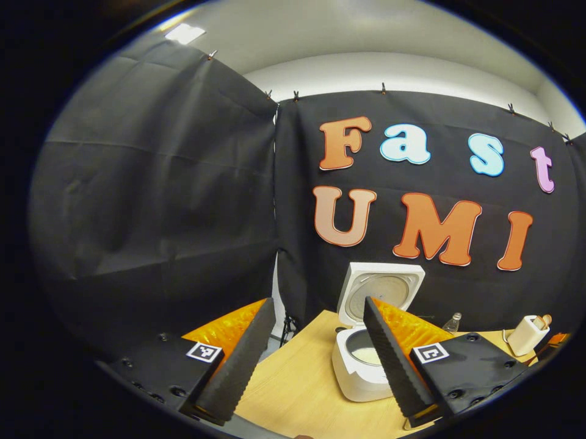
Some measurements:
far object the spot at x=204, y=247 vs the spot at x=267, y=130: the spot at x=267, y=130
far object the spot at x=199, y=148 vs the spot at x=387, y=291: the spot at x=199, y=148
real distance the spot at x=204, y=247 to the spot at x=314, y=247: 0.584 metres
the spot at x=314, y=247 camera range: 1.055 metres
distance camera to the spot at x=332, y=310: 0.974 metres
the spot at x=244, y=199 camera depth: 0.929 metres
